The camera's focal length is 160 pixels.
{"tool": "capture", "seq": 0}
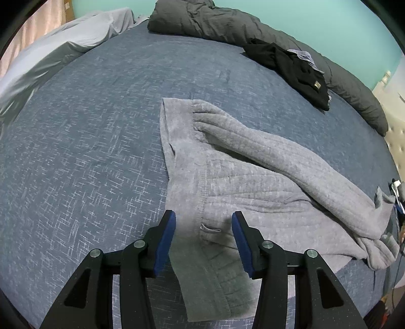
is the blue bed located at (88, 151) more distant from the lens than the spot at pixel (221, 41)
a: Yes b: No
b: No
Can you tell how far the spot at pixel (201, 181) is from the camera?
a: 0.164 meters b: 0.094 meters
a: 0.164 meters
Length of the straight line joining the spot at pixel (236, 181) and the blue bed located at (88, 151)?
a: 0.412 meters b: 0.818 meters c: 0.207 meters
c: 0.207 meters
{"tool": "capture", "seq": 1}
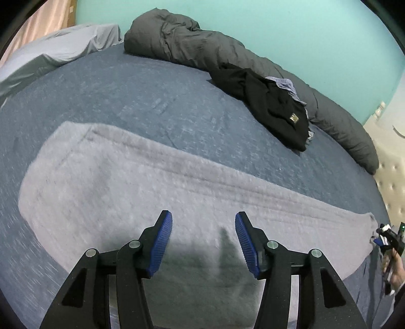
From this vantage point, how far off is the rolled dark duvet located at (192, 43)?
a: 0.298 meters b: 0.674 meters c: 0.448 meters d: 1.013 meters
c: 0.448 meters
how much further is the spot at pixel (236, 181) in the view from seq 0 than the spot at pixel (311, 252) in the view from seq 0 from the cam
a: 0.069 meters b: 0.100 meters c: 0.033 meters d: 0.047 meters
b: 0.100 meters
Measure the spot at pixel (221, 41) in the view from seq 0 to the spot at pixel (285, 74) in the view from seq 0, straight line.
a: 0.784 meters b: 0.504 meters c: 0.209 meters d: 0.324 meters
d: 0.324 meters
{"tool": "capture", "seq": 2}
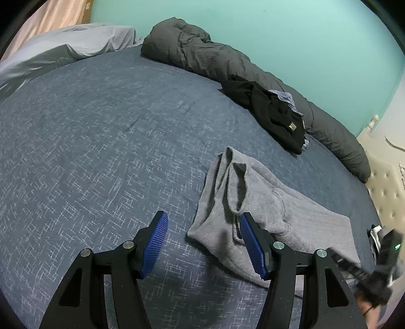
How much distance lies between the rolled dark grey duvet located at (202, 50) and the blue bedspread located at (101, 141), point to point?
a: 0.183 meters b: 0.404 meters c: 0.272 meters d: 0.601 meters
d: 0.601 meters
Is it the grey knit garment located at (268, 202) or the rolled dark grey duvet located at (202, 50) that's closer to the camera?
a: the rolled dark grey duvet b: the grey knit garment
b: the grey knit garment
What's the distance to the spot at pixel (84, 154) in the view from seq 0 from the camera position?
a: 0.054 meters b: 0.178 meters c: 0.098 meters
b: 0.178 meters
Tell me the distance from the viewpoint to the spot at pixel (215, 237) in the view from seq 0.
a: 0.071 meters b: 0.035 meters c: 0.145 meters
c: 0.145 meters
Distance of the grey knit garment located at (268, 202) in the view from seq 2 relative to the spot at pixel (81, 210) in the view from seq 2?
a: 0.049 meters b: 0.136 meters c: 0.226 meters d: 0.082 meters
c: 0.226 meters
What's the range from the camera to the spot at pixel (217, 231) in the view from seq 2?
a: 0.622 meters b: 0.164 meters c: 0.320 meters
b: 0.164 meters
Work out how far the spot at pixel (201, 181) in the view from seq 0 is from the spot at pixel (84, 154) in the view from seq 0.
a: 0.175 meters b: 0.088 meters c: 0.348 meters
a: 0.175 meters
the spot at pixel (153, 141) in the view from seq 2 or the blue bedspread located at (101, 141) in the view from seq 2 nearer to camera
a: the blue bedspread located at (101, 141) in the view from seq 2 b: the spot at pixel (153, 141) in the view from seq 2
a: the blue bedspread located at (101, 141) in the view from seq 2
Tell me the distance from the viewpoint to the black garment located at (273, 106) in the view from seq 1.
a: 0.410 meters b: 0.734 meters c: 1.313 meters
a: 0.410 meters
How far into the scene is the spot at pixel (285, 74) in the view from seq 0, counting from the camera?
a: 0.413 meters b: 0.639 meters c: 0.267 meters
a: 0.413 meters
